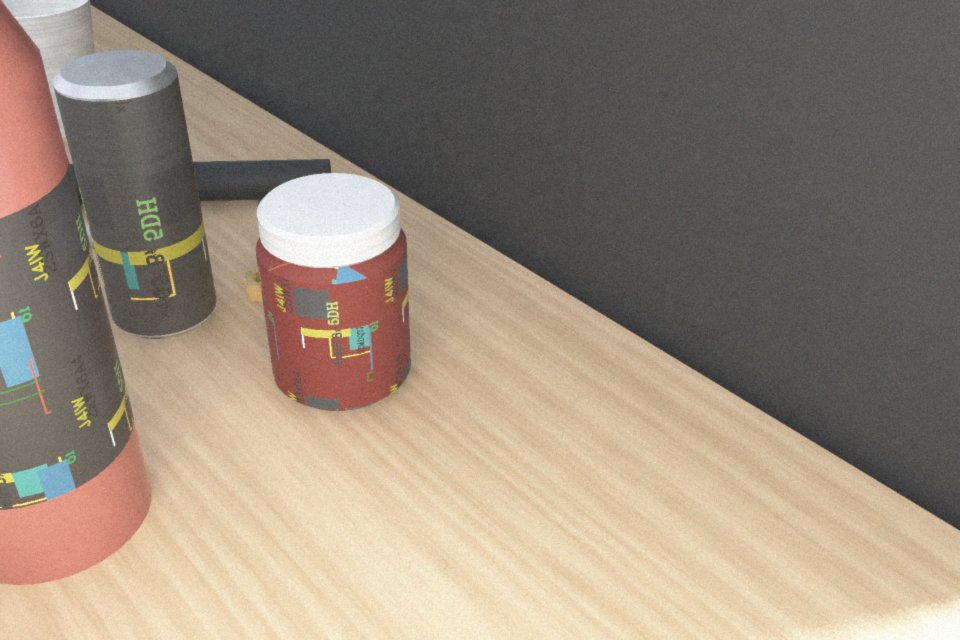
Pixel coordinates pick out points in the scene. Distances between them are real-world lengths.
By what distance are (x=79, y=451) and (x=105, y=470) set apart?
0.02 metres

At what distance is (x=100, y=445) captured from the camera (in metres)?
0.35

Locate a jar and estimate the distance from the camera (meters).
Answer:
(334, 290), 0.397 meters

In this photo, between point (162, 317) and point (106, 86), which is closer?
point (106, 86)

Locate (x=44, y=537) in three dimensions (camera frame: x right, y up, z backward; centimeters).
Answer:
(-15.9, -7.9, -34.9)

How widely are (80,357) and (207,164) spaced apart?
28.7cm

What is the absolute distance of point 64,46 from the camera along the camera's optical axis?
63.9cm

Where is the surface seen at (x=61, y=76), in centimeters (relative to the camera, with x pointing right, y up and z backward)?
(-18.2, 10.6, -41.7)

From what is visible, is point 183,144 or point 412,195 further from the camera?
point 412,195

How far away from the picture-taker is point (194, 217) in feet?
1.52

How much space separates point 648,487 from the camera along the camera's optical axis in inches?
15.99

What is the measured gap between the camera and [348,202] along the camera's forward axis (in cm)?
41.1

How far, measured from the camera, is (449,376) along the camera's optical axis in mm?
465

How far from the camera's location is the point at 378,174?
25.94 inches

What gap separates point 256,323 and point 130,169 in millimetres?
107

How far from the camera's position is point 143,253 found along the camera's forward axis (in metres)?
0.45

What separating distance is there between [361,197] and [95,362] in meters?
0.13
